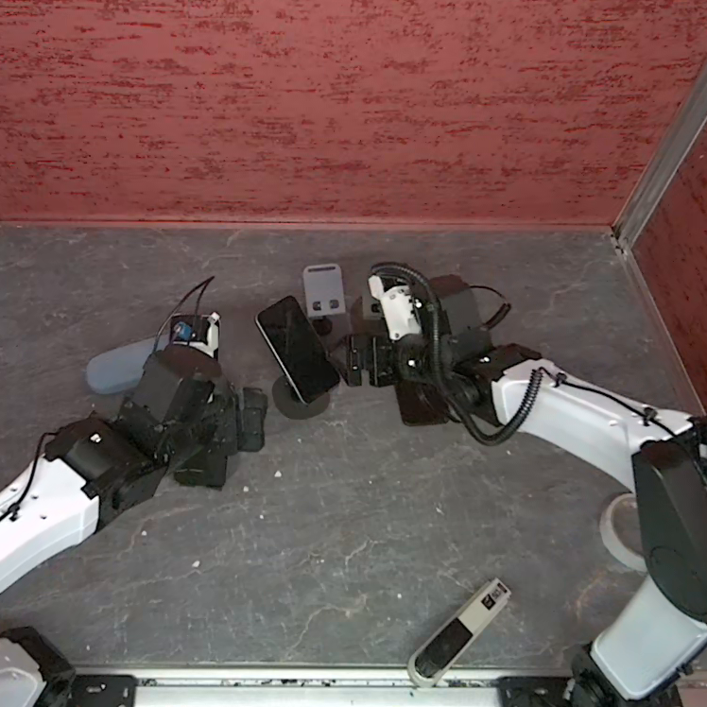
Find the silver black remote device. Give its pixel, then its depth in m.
(432, 664), 0.741 m
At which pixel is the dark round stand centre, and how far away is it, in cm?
(289, 402), 98.0 cm
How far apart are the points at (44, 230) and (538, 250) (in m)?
0.881
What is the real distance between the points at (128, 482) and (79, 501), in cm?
4.6
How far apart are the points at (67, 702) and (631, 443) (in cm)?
58.6
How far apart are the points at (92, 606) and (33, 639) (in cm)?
15.0
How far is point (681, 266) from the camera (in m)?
1.123
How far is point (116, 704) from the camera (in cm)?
75.8
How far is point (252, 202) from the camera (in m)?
1.229
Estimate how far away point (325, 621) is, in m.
0.821
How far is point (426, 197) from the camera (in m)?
1.209
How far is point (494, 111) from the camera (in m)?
1.072
